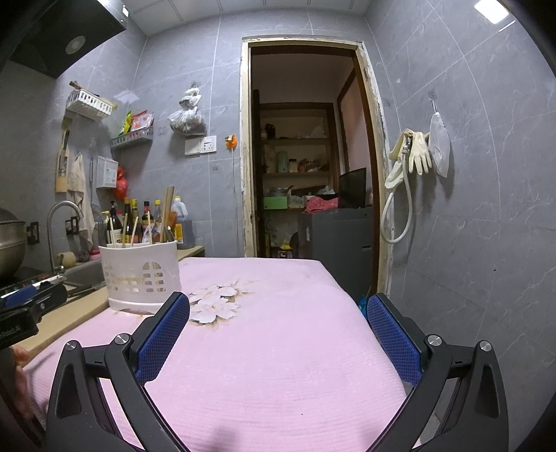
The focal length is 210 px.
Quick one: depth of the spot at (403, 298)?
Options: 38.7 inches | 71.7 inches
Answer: 38.7 inches
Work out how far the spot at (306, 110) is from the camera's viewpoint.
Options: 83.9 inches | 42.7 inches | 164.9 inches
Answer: 83.9 inches
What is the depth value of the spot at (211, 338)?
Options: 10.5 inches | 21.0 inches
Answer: 10.5 inches
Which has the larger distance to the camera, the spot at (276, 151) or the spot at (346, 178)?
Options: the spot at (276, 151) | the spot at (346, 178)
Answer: the spot at (276, 151)
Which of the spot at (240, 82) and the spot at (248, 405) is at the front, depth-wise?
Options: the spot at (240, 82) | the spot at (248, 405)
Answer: the spot at (248, 405)
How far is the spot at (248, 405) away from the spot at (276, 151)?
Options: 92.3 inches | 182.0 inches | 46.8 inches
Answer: 92.3 inches
